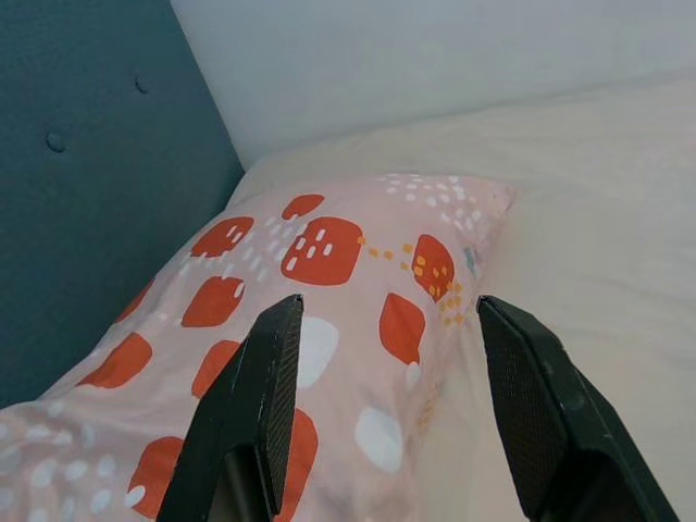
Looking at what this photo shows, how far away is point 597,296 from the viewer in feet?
1.55

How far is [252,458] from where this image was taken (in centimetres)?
6.9

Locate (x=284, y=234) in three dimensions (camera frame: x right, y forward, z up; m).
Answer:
(-0.062, 0.416, 0.021)

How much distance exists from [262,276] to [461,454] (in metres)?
0.23

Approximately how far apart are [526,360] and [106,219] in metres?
0.57

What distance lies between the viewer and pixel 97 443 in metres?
0.28

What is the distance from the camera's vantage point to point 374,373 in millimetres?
323

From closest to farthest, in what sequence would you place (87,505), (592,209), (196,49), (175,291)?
(87,505)
(175,291)
(592,209)
(196,49)

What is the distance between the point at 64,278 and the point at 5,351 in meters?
0.10

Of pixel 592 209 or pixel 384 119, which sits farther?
pixel 384 119

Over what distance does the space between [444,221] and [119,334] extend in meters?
0.32

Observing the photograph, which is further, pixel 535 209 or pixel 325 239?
pixel 535 209

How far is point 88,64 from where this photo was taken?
1.811ft

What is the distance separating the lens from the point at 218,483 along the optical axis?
0.06 m

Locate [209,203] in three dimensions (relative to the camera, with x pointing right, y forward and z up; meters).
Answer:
(-0.251, 0.784, 0.094)

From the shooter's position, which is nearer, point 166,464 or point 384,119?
point 166,464

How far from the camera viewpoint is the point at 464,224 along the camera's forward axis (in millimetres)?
476

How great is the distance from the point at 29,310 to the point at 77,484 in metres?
0.23

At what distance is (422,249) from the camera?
416mm

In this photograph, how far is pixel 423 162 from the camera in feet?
2.58

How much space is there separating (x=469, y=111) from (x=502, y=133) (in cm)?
11.8

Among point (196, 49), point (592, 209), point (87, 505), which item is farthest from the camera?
point (196, 49)

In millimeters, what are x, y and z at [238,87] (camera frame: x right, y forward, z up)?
(-224, 883, 342)
